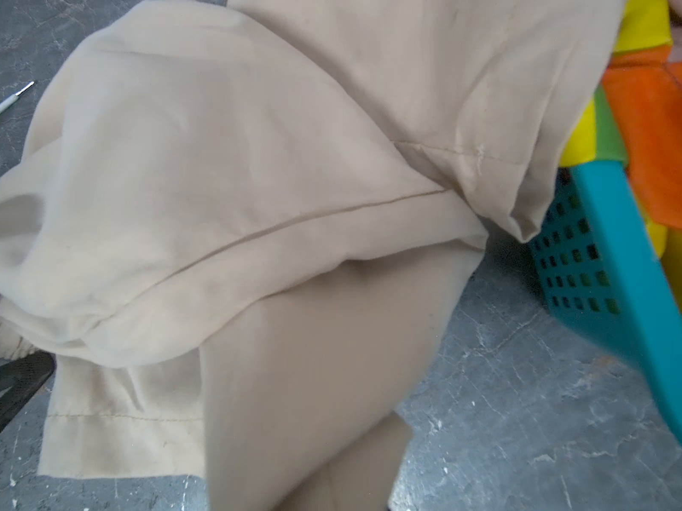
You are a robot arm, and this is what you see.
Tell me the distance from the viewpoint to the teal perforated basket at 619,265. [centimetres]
8.9 centimetres
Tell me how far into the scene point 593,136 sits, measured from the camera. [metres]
0.093 metres
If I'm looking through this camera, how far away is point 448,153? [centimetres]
13.3 centimetres
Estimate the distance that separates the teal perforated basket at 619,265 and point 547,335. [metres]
0.115 metres
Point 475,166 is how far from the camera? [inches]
4.9 inches
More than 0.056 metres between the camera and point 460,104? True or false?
true
